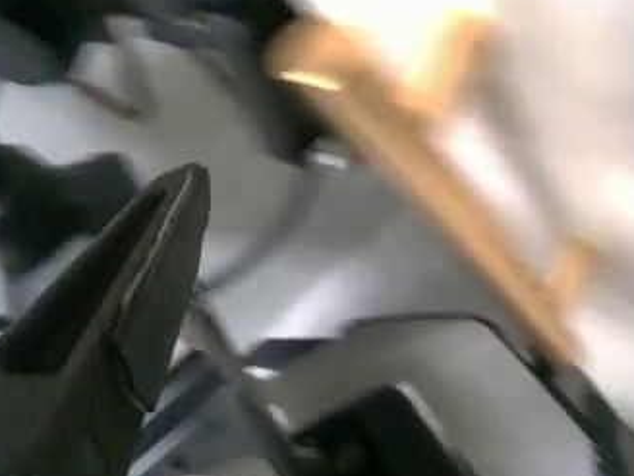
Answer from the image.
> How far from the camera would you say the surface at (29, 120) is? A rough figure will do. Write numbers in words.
sixty-eight centimetres
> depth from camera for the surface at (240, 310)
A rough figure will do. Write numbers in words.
ninety-six centimetres
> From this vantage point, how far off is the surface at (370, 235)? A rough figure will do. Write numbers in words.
ninety-five centimetres
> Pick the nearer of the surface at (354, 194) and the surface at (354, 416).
the surface at (354, 416)
